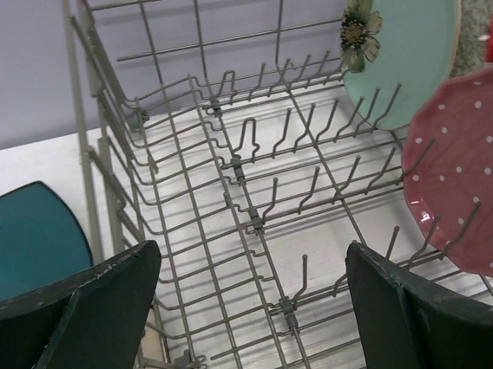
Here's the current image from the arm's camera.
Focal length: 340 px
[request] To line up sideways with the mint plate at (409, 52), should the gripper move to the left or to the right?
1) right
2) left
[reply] 1) right
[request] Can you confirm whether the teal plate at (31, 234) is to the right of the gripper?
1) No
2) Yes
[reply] 1) No
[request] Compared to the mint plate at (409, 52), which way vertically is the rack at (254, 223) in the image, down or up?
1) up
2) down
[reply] 2) down
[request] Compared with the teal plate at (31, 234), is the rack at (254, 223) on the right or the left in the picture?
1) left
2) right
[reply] 2) right
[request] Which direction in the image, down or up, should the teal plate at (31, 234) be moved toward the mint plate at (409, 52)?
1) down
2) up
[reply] 2) up
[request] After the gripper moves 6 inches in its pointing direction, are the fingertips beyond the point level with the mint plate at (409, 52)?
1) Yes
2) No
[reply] 2) No
